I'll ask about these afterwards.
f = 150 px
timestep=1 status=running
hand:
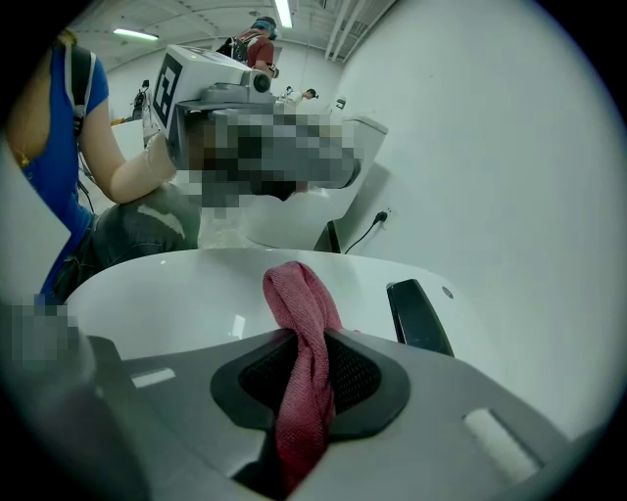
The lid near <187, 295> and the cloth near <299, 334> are 4.5in apart.
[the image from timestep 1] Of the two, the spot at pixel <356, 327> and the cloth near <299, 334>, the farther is the spot at pixel <356, 327>.
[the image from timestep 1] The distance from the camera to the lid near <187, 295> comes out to 4.5in.
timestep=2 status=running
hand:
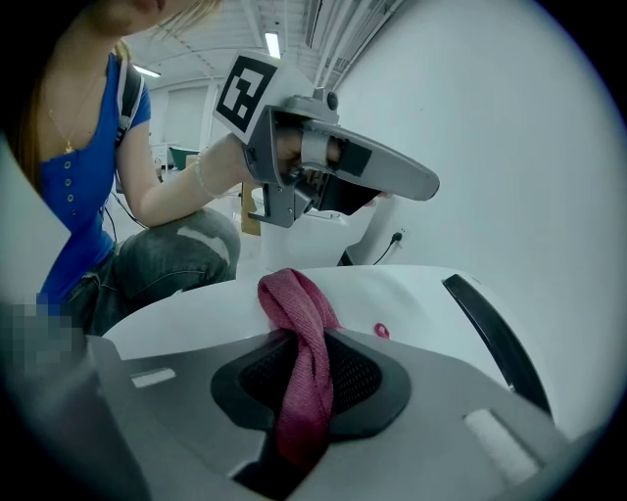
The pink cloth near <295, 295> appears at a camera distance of 4.0in.
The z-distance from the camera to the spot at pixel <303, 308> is 3.8in.
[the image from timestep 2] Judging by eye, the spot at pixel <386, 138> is 27.4in from the camera.
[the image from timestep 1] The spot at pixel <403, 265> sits 7.6in from the camera.
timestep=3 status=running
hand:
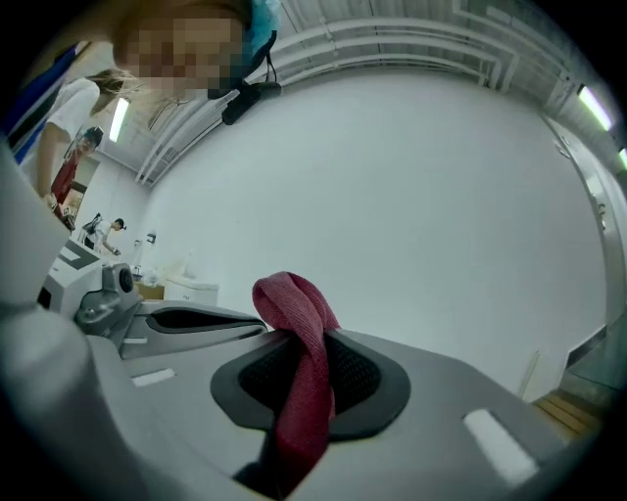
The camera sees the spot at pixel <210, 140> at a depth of 51.8in.
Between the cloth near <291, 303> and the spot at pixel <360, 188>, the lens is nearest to the cloth near <291, 303>.
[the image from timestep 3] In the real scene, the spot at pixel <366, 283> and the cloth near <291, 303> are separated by 15.7in, point to point.
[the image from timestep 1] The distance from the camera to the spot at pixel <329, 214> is 25.1in.
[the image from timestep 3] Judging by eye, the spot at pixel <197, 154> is 53.2in from the camera.
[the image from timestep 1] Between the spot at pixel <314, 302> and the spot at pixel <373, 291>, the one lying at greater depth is the spot at pixel <373, 291>.
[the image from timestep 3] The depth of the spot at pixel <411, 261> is 16.3in.
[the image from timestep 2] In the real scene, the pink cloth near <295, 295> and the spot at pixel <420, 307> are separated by 6.0in, point to point.
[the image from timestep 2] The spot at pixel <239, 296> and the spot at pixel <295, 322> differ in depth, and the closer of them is the spot at pixel <295, 322>.
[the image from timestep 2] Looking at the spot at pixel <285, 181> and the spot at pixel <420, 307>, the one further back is the spot at pixel <420, 307>.
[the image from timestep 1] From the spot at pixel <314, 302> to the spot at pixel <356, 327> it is 2.0in.
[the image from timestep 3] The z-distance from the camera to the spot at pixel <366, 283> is 17.7in.
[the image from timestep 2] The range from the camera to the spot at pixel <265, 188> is 5.2in.
